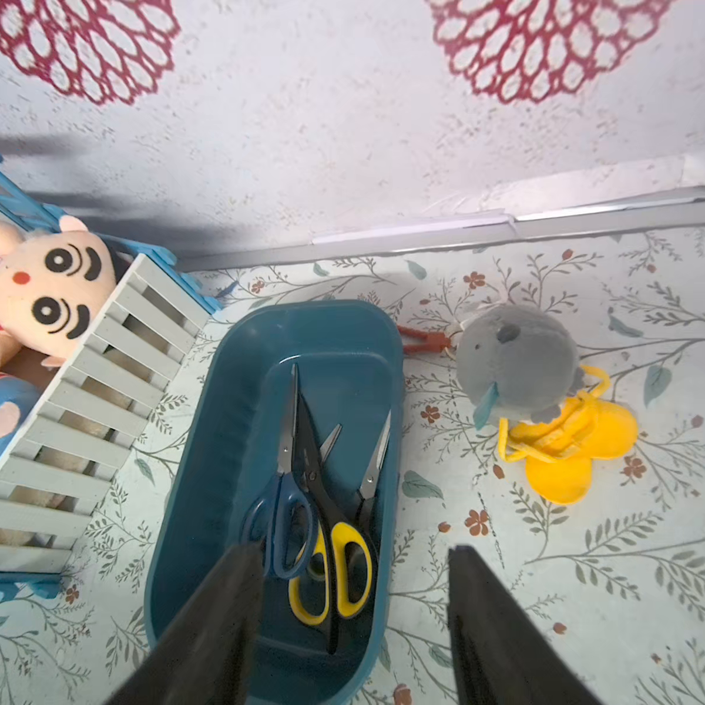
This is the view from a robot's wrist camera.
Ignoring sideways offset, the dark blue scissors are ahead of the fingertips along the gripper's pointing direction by 17 cm.
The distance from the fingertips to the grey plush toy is 19 cm.
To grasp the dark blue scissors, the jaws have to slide left.
